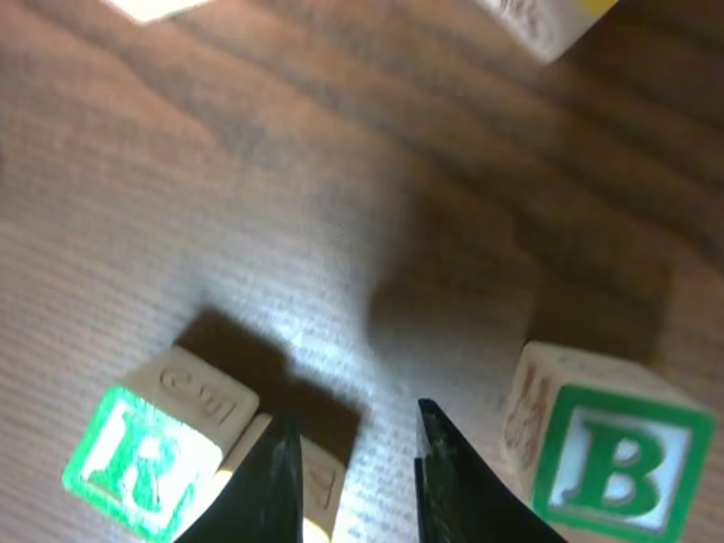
lens-to-spot at x=139, y=400 distance:
4.2 in.
viewer distance to the spot at x=17, y=64:
5.1 in.
true distance the spot at x=17, y=64 to the spot at x=278, y=91:
2.9 in.
the spot at x=148, y=495 camera range:
4.3 in.
the spot at x=490, y=347/the spot at x=130, y=420 farther from lens:
The spot at x=490, y=347.
direct distance the spot at x=148, y=495–the spot at x=350, y=487:
2.1 in.
measured depth of the spot at x=350, y=487:
5.4 in.
the spot at x=278, y=91 distance to camera:
4.9 in.
